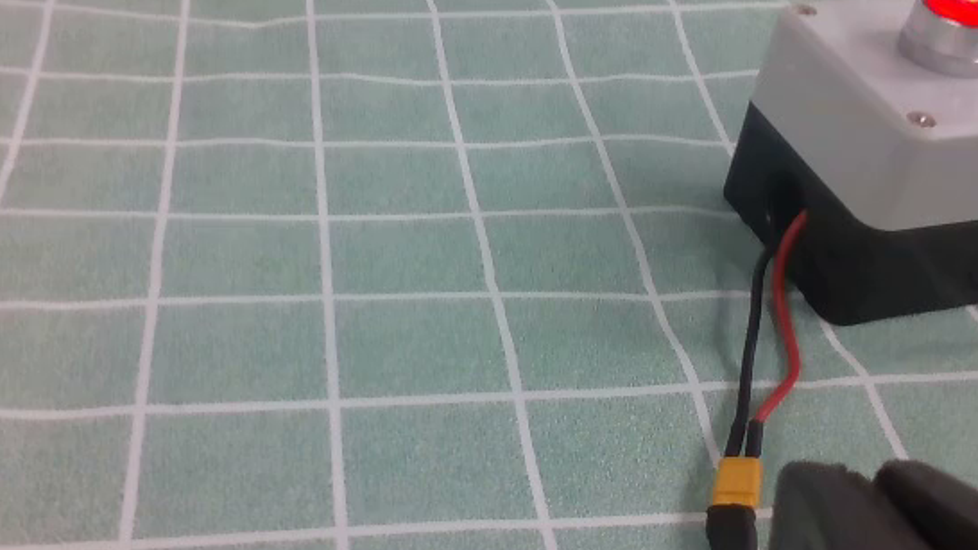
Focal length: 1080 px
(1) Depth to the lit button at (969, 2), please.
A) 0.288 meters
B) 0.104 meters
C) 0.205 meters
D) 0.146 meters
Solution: A
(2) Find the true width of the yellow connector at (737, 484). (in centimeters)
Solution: 1.0 centimeters
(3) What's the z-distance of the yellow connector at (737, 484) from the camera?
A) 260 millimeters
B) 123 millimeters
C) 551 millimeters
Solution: A
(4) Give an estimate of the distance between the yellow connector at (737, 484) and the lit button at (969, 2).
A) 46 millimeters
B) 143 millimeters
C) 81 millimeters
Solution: B
